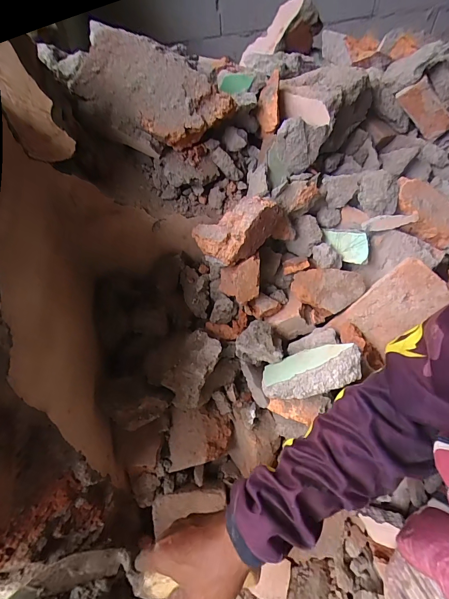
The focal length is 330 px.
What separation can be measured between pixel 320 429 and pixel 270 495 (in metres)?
0.074

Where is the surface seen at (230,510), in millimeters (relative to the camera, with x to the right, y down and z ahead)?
(6, 192, 303)

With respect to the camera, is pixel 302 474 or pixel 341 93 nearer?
pixel 302 474

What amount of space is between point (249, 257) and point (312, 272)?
94 millimetres

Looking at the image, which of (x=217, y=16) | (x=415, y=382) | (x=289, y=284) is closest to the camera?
(x=415, y=382)

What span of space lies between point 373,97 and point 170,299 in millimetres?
462

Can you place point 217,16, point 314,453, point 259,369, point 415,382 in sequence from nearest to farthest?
point 415,382 < point 314,453 < point 259,369 < point 217,16

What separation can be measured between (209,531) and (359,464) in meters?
0.149

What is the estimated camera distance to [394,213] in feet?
1.648

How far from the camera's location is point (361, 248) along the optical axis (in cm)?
47.2

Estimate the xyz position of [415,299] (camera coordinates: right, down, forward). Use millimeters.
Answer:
(246, 0, 429)

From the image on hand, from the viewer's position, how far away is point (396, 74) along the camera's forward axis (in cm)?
57.0

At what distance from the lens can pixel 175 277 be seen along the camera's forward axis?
500 millimetres

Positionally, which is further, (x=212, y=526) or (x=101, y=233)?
(x=101, y=233)

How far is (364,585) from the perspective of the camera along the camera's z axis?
47.5 centimetres

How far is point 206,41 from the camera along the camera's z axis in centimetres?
141.0

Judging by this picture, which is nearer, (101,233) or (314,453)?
(314,453)

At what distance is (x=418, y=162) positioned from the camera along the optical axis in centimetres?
56.4

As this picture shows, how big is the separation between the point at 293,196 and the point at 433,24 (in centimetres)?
163.8

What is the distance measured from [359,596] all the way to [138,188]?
0.644 metres

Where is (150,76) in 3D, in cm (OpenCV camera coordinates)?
(-9.5, -28.8, 43.0)

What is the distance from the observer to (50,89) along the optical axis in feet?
1.126

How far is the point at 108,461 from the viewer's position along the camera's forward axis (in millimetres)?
416
